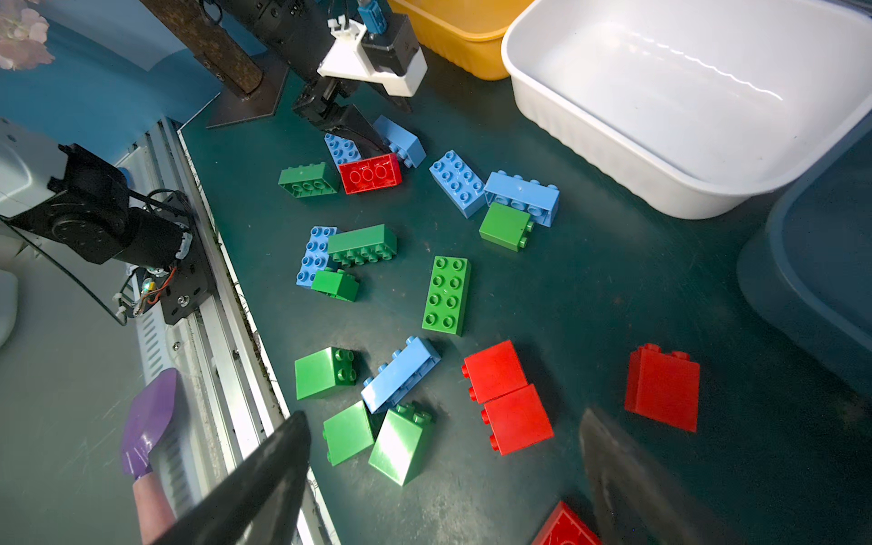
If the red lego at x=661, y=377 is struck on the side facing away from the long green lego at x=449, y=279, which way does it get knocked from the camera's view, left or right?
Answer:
left
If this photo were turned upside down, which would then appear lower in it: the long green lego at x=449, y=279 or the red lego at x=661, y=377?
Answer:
the long green lego
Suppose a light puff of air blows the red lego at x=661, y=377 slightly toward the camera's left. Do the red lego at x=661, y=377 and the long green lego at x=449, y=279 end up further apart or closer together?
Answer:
closer together
